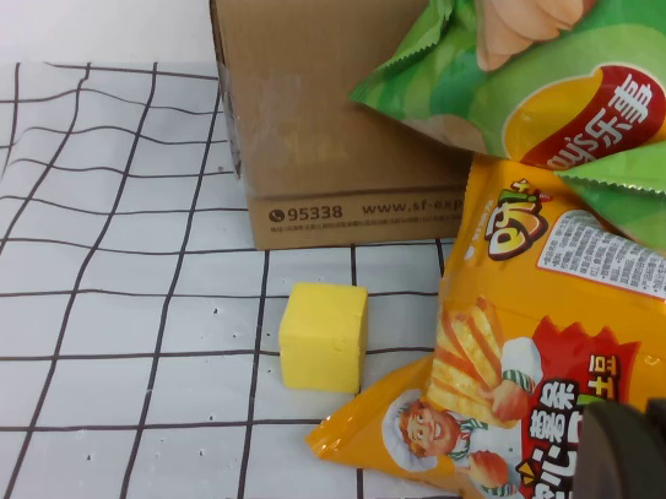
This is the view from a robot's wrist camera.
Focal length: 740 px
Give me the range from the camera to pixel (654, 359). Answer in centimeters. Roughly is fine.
23 centimeters.
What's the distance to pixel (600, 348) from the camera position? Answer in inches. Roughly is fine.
9 inches.
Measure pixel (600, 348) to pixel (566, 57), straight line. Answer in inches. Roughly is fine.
4 inches.
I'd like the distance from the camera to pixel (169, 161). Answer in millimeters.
509 millimeters.
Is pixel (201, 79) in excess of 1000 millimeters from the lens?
No.
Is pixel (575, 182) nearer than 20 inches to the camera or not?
Yes.
